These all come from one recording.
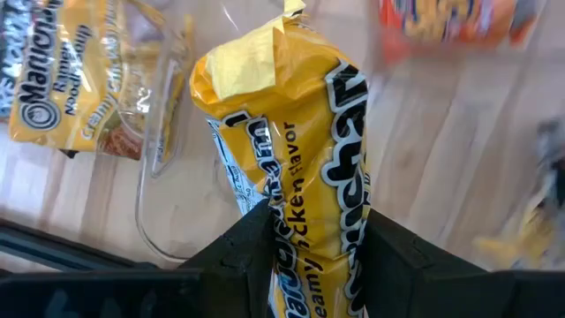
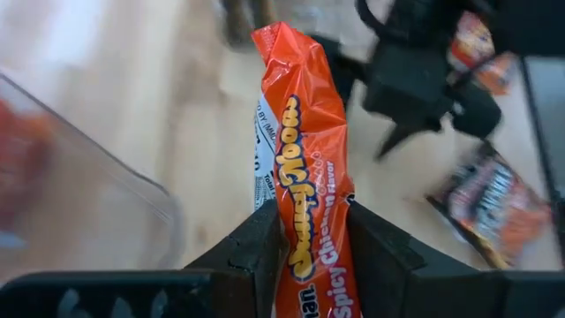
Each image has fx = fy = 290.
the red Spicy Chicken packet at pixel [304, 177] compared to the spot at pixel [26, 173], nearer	The red Spicy Chicken packet at pixel [304, 177].
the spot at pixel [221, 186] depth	28 cm.
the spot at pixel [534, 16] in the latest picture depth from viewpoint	15 cm.
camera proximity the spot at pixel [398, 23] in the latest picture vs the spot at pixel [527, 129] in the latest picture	The spot at pixel [398, 23] in the latest picture.
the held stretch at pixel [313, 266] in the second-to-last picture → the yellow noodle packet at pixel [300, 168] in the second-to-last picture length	3 cm.
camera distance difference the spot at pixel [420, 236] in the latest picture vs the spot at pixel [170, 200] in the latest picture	6 cm.
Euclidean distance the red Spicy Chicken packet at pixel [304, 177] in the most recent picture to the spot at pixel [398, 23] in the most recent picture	18 cm.
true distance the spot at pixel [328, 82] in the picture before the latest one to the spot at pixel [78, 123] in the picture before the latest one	23 cm.
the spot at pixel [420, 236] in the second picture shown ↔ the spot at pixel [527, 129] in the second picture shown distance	26 cm.
